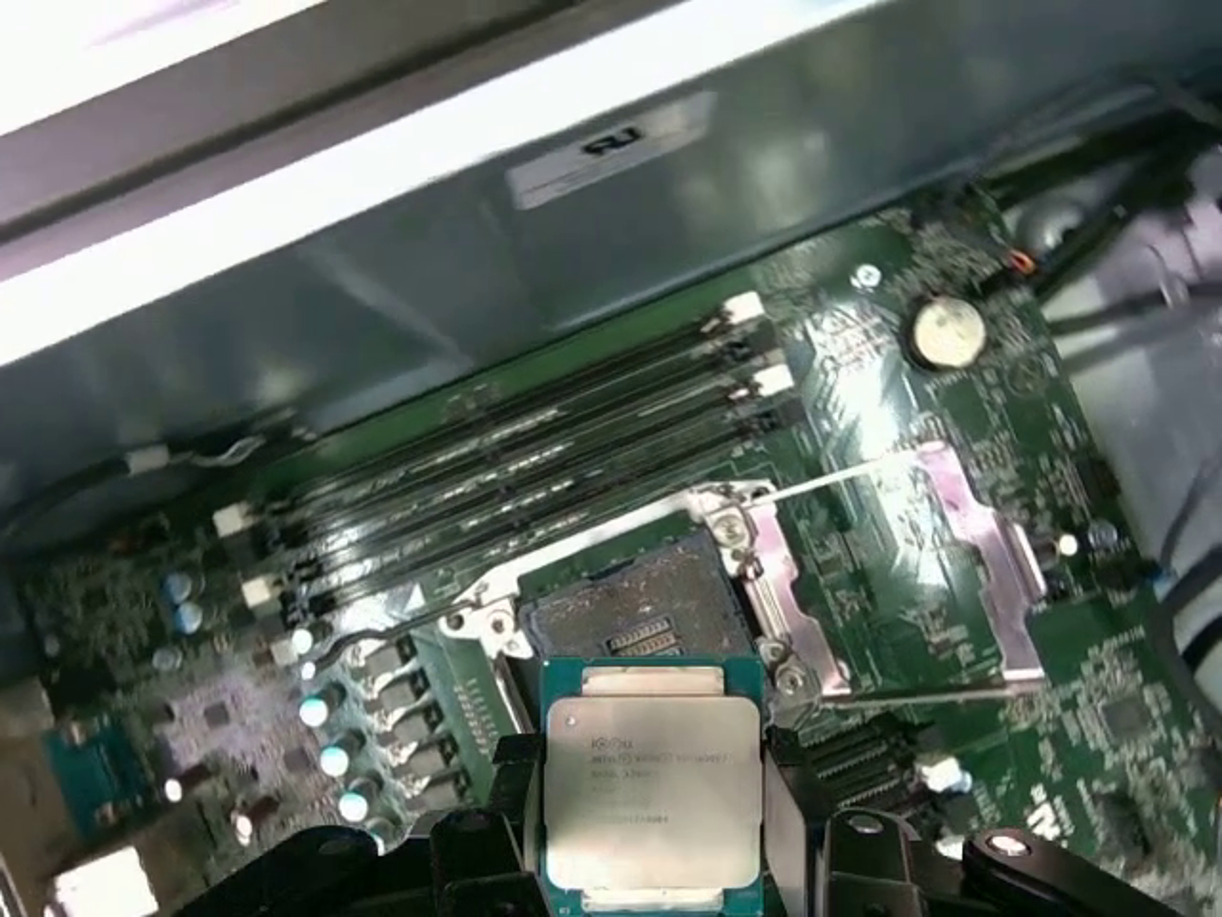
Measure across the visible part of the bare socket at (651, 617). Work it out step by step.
Real size ≈ 5.7 cm
Endpoints: (543, 659), (732, 587)
Size in pixels = √((732 − 543)² + (659 − 587)²) = 202 px
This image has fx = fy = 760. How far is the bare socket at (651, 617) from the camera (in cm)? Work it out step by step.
Distance from the camera = focal length × real size / size in pixels = 760 × 5.7 / 202 = 21.4 cm
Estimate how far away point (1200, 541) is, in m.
0.23
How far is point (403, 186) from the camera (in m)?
0.07
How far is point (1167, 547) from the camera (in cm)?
18.6
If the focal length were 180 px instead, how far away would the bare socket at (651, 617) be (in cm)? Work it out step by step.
Distance from the camera = focal length × real size / size in pixels = 180 × 5.7 / 202 = 5.1 cm
